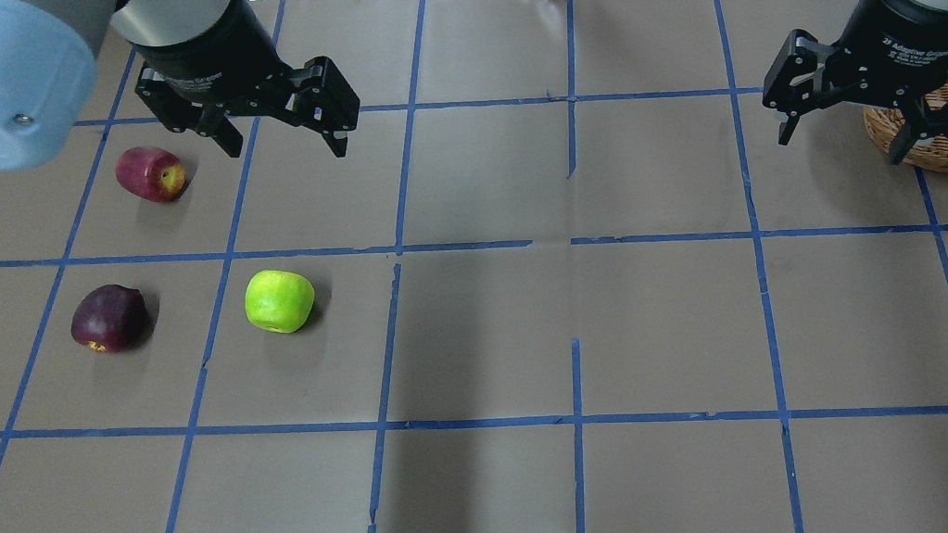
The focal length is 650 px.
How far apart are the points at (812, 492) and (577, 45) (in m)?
0.717
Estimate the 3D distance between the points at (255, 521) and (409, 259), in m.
0.365
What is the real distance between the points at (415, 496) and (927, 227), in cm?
74.1
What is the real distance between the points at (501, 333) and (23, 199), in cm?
75.7
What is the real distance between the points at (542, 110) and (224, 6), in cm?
61.0
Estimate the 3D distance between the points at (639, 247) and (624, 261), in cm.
2.9
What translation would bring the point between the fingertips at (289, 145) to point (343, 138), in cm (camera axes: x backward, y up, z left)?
2.5, 0.2, -5.5
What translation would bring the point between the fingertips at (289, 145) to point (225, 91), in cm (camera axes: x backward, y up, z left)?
12.8, 1.6, -1.1
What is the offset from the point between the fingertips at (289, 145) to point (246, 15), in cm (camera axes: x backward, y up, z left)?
14.2, 6.1, -3.2
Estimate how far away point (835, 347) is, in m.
0.804
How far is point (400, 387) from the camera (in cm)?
81.4
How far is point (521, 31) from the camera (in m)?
1.040
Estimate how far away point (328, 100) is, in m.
0.476
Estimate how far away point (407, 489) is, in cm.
76.5
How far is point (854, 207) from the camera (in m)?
0.881
